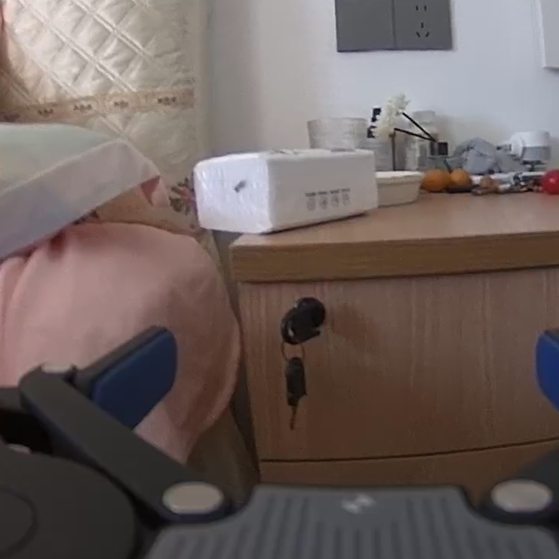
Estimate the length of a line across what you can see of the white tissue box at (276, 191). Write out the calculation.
True size ~ 15.8 cm
Opposite edges: (196, 196), (376, 186)
Size in the image = sqrt((376 - 196)**2 + (196 - 186)**2) = 180 px
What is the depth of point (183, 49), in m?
0.68
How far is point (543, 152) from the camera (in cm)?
76.8
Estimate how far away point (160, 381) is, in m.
0.12
